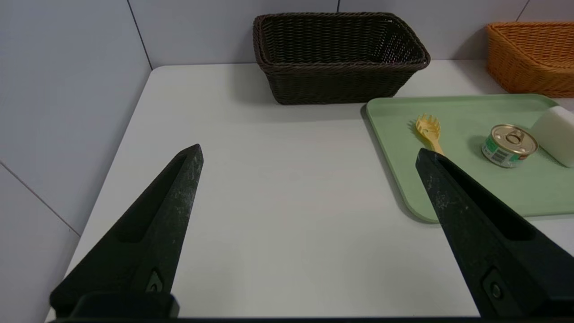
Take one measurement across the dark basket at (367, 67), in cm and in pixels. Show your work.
Physical size ~ 29.1 cm
Edge pixels: (256, 59), (428, 55)
Apparent size = sqrt((428 - 256)**2 + (59 - 55)**2) = 172 px
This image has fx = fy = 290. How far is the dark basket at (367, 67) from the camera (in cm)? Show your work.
Depth = focal length * physical size / apparent size = 290 * 29.1 / 172 = 49.1 cm
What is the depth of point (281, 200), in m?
0.402
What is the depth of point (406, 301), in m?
0.315
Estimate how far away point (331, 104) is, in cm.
55.3
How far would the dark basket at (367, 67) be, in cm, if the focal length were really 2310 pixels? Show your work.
Depth = focal length * physical size / apparent size = 2310 * 29.1 / 172 = 390.8 cm
